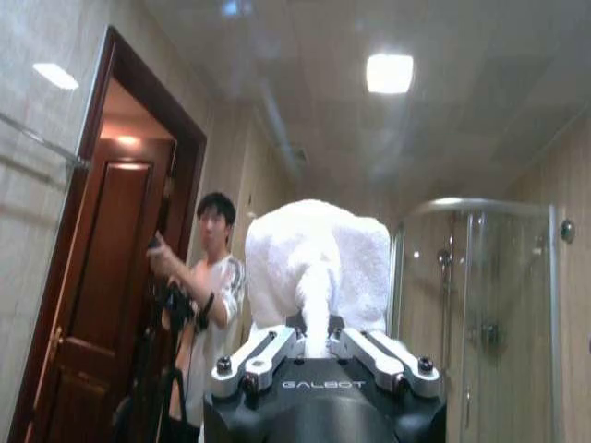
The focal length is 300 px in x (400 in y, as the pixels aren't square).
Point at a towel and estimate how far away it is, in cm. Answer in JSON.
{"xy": [319, 266], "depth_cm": 21.0}
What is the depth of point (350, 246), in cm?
24.4
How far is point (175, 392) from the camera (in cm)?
135.8
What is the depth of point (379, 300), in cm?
24.1
